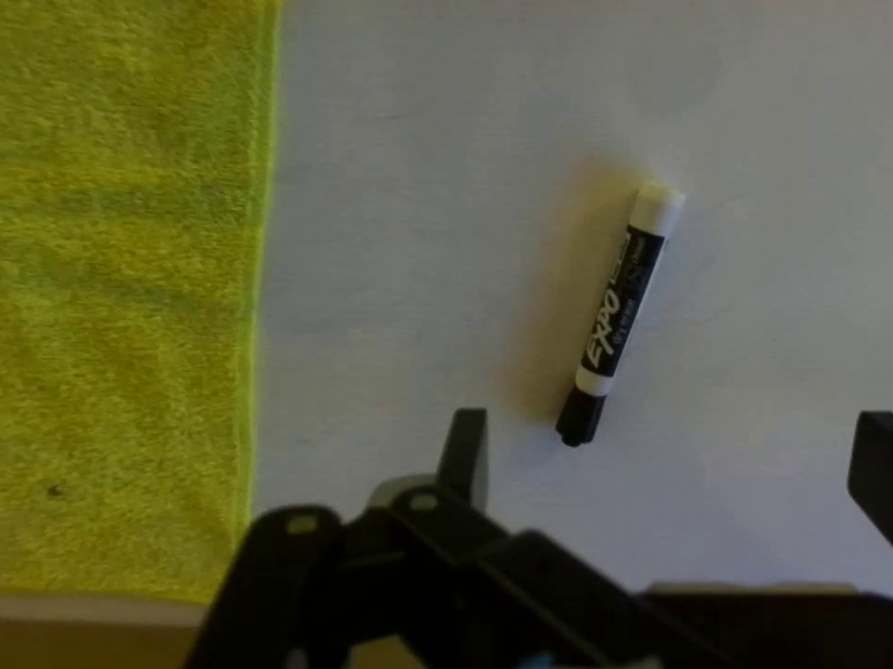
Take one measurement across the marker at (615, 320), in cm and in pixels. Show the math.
Physical size: about 12.6 cm
Edge pixels: (572, 446), (662, 186)
Apparent size = sqrt((662 - 572)^2 + (446 - 186)^2) = 275 px
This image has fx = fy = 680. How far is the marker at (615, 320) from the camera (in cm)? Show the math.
Distance from the camera = focal length * physical size / apparent size = 680 * 12.6 / 275 = 31.2 cm
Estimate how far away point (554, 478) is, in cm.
33.9
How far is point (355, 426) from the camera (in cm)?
31.1
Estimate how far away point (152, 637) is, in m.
0.33
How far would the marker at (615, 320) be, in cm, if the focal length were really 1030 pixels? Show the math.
Distance from the camera = focal length * physical size / apparent size = 1030 * 12.6 / 275 = 47.2 cm
